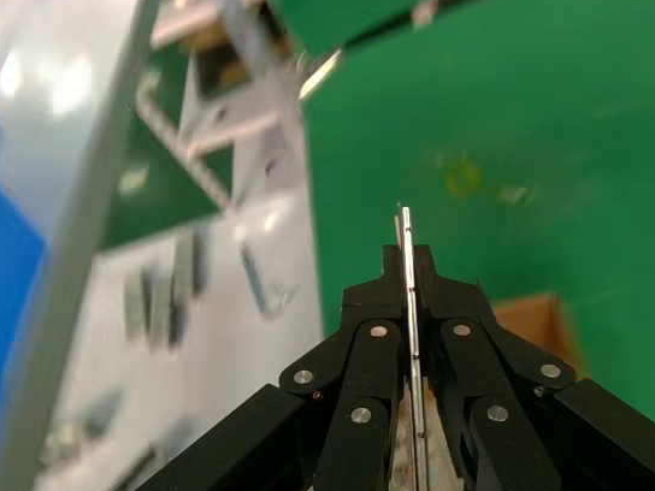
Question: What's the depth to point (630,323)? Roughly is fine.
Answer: About 37 cm.

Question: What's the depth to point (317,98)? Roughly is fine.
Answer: About 66 cm.

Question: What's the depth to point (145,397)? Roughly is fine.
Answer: About 65 cm.

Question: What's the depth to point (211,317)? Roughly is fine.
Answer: About 68 cm.

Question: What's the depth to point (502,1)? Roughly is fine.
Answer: About 63 cm.

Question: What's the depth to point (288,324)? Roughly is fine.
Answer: About 63 cm.

